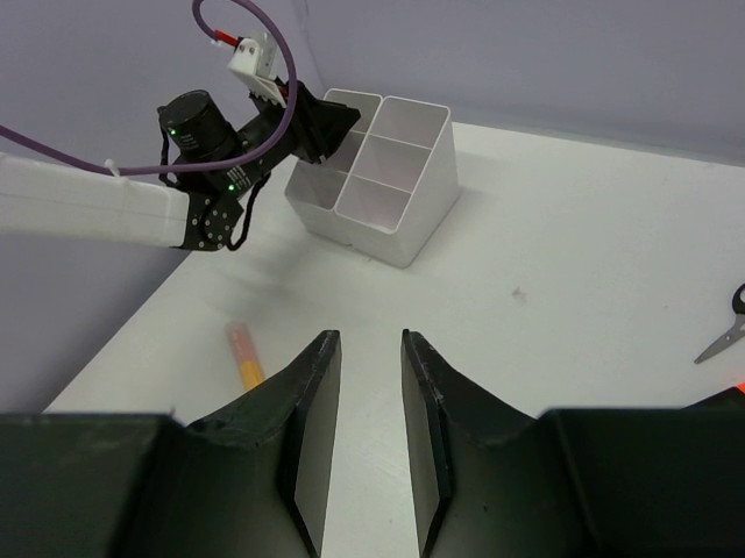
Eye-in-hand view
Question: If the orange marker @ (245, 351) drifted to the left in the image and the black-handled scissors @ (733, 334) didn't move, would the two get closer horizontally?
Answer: No.

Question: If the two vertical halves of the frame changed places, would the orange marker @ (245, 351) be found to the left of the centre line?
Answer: No.

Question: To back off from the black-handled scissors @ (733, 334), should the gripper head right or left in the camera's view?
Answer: Left.

